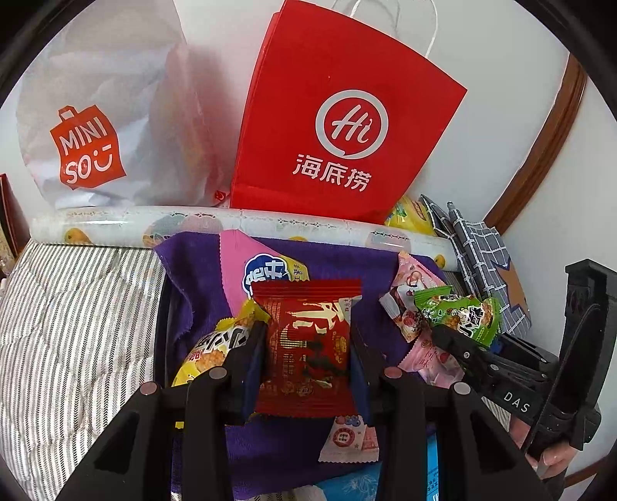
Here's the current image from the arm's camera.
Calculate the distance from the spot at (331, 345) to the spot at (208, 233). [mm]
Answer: 163 millimetres
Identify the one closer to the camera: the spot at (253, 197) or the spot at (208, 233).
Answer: The spot at (208, 233)
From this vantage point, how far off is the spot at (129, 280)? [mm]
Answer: 184 millimetres
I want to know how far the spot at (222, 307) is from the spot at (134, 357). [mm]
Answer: 91 millimetres
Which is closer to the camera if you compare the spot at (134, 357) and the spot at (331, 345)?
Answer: The spot at (331, 345)
